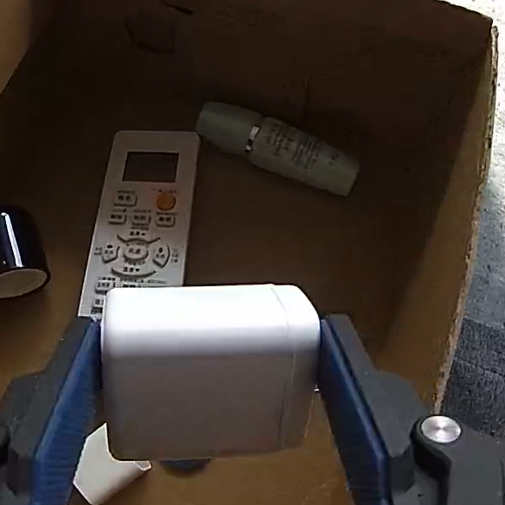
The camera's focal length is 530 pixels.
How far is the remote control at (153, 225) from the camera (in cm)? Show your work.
Actual span ≈ 4.6 cm
Endpoints: (96, 218), (189, 230)
Span in pixels = √((189 − 96)² + (230 − 218)²) = 94 px
Depth = focal length × actual span / span in pixels = 530 × 4.6 / 94 = 25.9 cm
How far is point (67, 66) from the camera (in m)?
0.29
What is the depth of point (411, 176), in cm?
27.3
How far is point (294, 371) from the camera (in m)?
0.11
